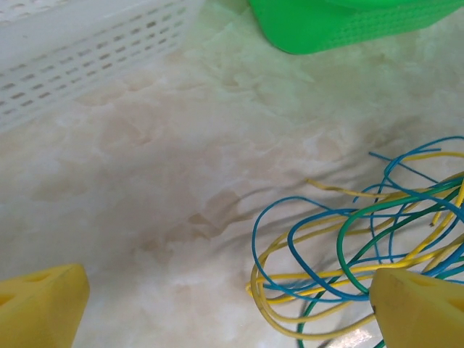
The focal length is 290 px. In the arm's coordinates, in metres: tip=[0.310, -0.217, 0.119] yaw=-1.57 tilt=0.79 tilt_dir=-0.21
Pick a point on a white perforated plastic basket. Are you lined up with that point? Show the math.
White perforated plastic basket: at (89, 30)
Going straight down, the gripper lands at: (196, 273)
Offset right in the picture ~ -0.059 m
Offset up in the picture ~ 0.097 m
Picture right, in the arm's axes = (cos(yaw), sin(yaw)) = (cos(-1.57), sin(-1.57)) = (0.001, -1.000)
Picture up, in the arm's axes = (-sin(yaw), cos(yaw)) = (1.000, 0.001)
Move = offset right * picture right + offset up * picture up = -0.059 * (0.001, -1.000) + 0.097 * (1.000, 0.001) = (0.097, 0.059) m
Goal = tip + move = (0.310, -0.217) + (0.097, 0.059) = (0.407, -0.158) m
Distance to move = sqrt(0.097**2 + 0.059**2) = 0.114 m
Lined up (within 0.02 m)? 0.114 >= 0.02, so no
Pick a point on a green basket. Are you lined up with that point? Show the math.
Green basket: at (301, 27)
Going straight down, the gripper lands at: (196, 273)
Offset right in the picture ~ 0.065 m
Offset up in the picture ~ 0.175 m
Picture right, in the arm's axes = (cos(yaw), sin(yaw)) = (cos(-1.57), sin(-1.57)) = (0.001, -1.000)
Picture up, in the arm's axes = (-sin(yaw), cos(yaw)) = (1.000, 0.001)
Move = offset right * picture right + offset up * picture up = 0.065 * (0.001, -1.000) + 0.175 * (1.000, 0.001) = (0.175, -0.065) m
Goal = tip + move = (0.310, -0.217) + (0.175, -0.065) = (0.485, -0.282) m
Distance to move = sqrt(0.175**2 + (-0.065)**2) = 0.187 m
Lined up (within 0.02 m)? 0.187 >= 0.02, so no
